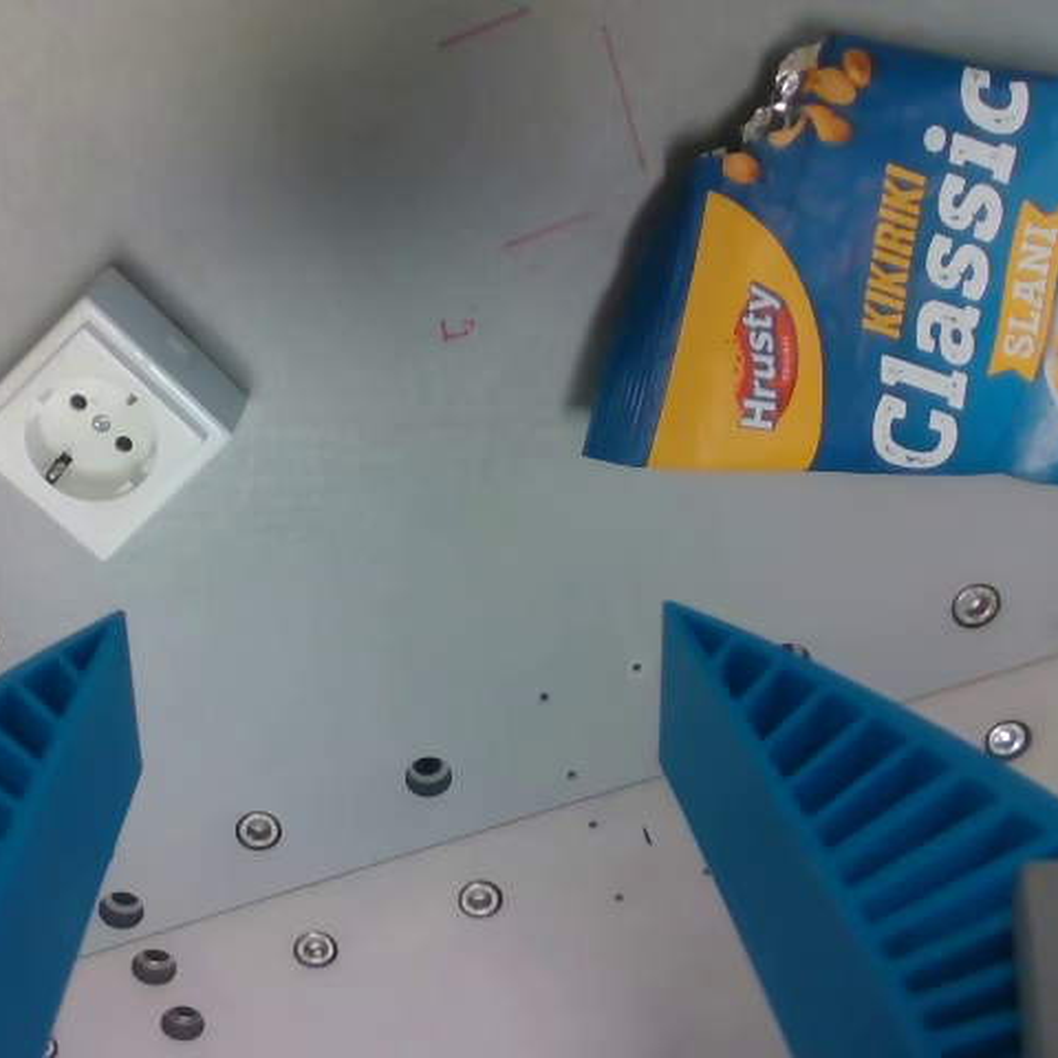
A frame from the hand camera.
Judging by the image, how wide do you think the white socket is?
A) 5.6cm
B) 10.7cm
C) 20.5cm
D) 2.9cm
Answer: A
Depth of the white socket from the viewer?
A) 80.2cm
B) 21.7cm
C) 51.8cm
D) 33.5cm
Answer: D
